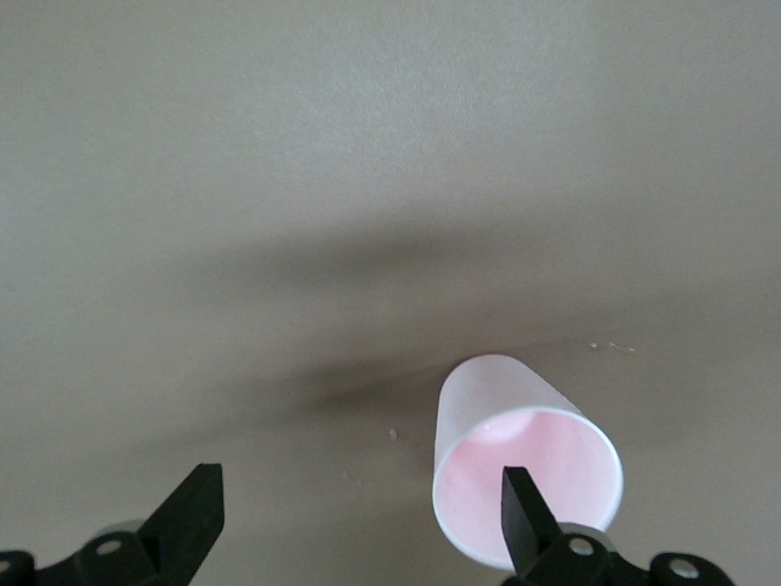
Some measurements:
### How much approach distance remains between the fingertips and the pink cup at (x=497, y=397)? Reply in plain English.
Only counting the approach direction, the pink cup at (x=497, y=397) is forward of the fingertip plane by 42 millimetres.

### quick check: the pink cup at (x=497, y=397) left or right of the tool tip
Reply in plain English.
To center on the pink cup at (x=497, y=397), the arm must translate right.

